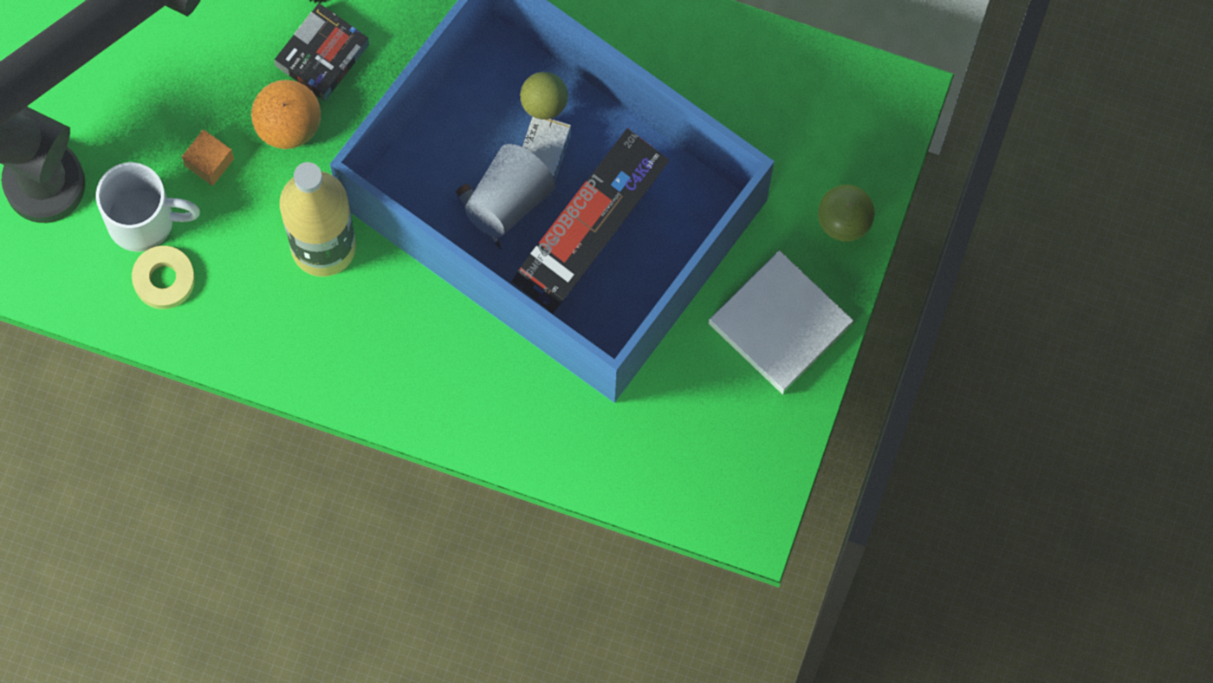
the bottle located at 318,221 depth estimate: 4.61 meters.
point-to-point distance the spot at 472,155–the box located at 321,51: 0.21 meters.
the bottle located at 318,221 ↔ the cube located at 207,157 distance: 0.25 meters.
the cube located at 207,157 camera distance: 4.80 meters.
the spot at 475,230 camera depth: 4.82 meters.
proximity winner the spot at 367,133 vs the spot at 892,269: The spot at 367,133.
